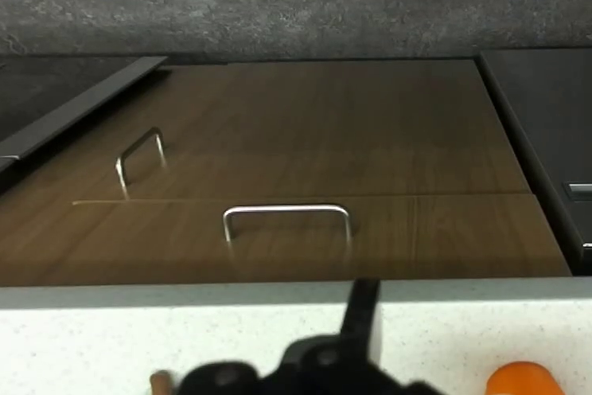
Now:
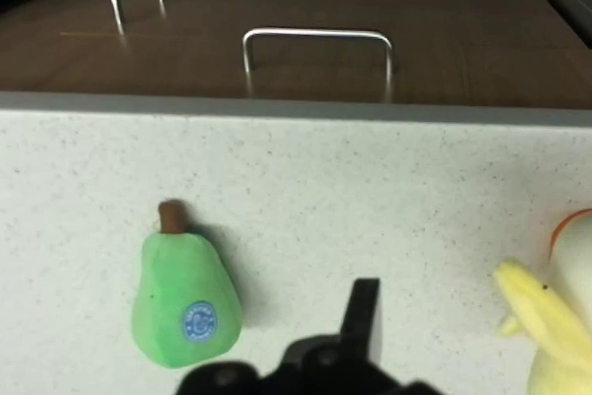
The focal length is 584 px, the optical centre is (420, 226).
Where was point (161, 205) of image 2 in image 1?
[152, 376]
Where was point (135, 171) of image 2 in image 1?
[130, 350]
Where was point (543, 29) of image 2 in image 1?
[493, 167]
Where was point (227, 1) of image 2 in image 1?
[218, 150]
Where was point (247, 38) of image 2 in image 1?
[226, 215]
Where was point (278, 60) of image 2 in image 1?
[255, 225]
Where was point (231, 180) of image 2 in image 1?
[209, 353]
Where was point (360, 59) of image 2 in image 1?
[324, 220]
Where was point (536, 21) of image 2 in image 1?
[489, 158]
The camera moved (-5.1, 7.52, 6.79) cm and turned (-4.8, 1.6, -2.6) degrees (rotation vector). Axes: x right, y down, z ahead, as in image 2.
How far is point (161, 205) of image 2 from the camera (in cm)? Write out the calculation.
Match in image 1: (152, 376)
Lens distortion: small
Without the rotation = (152, 376) rotated by (4.8, -1.6, 2.6) degrees = (131, 314)
Disparity in y = 314 - 205 = 109 px
Pixels from centre = 314 - 226 = 88 px
Depth = (focal length * move down - pixels from centre * move ahead) / disparity = (584 * 7.52 - 88 * 6.79) / 109 = (4391.68 - 597.52) / 109 = 3794.16 / 109 = 34.8 cm
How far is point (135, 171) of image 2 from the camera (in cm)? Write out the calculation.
Match in image 1: (130, 350)
Lens distortion: small
Without the rotation = (130, 350) rotated by (4.8, -1.6, 2.6) degrees = (109, 287)
Disparity in y = 287 - 171 = 116 px
Pixels from centre = 287 - 226 = 61 px
Depth = (focal length * move down - pixels from centre * move ahead) / disparity = (584 * 7.52 - 61 * 6.79) / 116 = (4391.68 - 414.19) / 116 = 3977.49 / 116 = 34.3 cm
